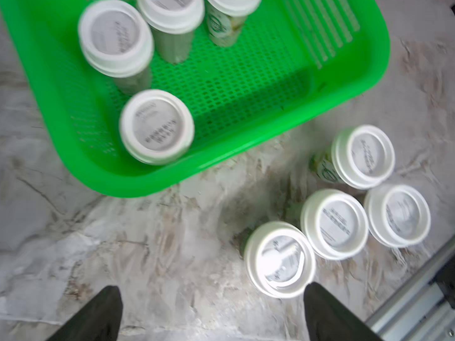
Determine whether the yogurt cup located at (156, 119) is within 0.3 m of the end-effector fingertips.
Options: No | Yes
Yes
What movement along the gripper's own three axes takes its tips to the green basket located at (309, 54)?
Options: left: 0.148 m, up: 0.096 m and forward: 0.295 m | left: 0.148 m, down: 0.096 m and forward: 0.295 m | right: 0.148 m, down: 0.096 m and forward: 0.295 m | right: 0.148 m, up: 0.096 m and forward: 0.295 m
right: 0.148 m, up: 0.096 m and forward: 0.295 m
